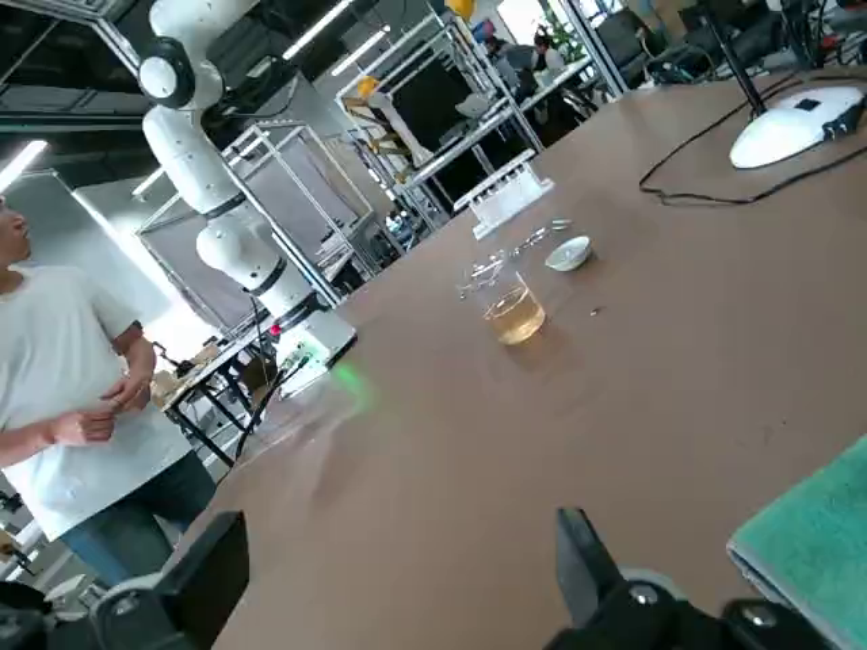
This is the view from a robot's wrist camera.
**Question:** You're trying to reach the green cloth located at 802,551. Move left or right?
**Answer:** Right

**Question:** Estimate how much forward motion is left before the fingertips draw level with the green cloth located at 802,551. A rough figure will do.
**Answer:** 8 cm

